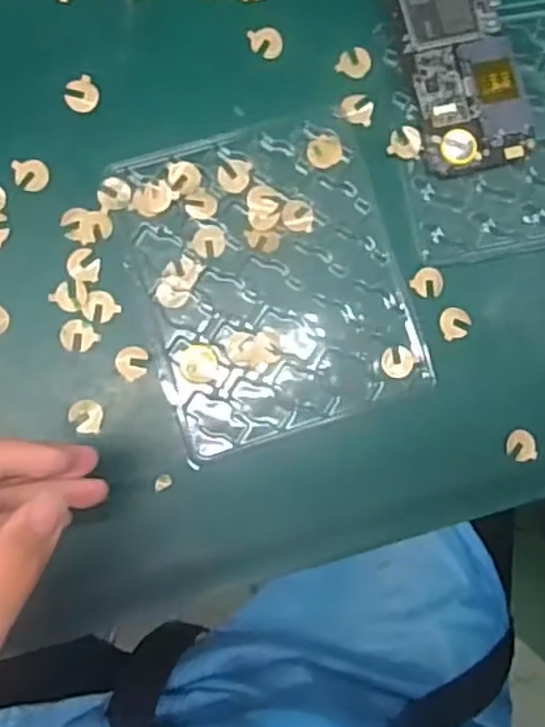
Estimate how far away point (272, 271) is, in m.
0.410
